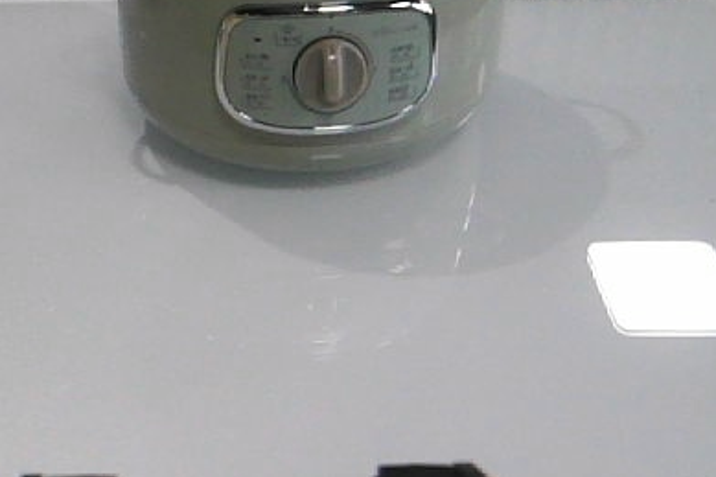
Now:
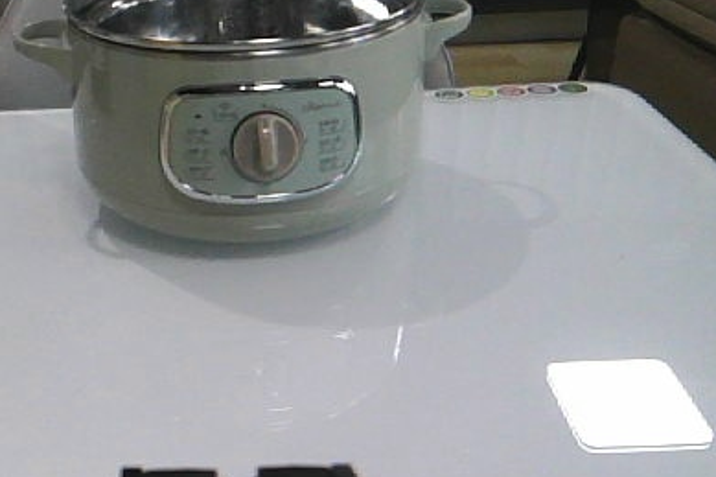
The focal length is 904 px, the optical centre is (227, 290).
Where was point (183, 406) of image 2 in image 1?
[233, 360]
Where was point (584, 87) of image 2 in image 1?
out of view
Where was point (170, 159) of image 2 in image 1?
[226, 85]
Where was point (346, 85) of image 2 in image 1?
[423, 5]
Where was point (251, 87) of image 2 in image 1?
[317, 8]
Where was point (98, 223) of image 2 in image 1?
[144, 140]
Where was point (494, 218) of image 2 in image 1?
[570, 146]
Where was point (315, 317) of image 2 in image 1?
[374, 261]
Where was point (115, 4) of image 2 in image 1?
out of view
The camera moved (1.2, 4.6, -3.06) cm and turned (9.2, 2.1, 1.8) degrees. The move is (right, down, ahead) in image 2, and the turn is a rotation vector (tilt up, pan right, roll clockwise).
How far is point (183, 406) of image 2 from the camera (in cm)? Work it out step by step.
In image 1: (233, 360)
Lens distortion: small
Without the rotation = (233, 360) rotated by (-9.2, -2.1, -1.8) degrees = (204, 510)
Parallax in y = 510 - 406 = 104 px
Pixels from centre = 510 - 290 = 220 px
Depth = (focal length * move down - pixels from centre * move ahead) / parallax = (904 * 4.6 - 220 * (-3.06)) / 104 = (4158.4 - (-673.2)) / 104 = 4831.6 / 104 = 46.5 cm
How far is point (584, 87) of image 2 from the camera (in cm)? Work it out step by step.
In image 1: out of view, so can't triangulate
Depth by eye: about 83.6 cm
